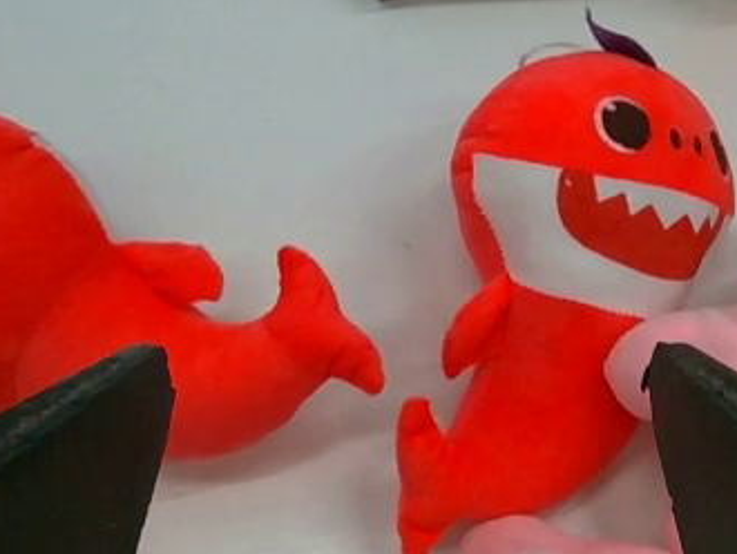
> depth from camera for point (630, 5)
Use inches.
19 inches
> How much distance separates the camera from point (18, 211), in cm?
30 centimeters
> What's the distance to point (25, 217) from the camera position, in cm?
30 centimeters
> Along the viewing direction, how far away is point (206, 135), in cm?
44 centimeters
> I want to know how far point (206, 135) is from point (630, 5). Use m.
0.25 meters
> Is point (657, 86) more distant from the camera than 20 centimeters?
yes
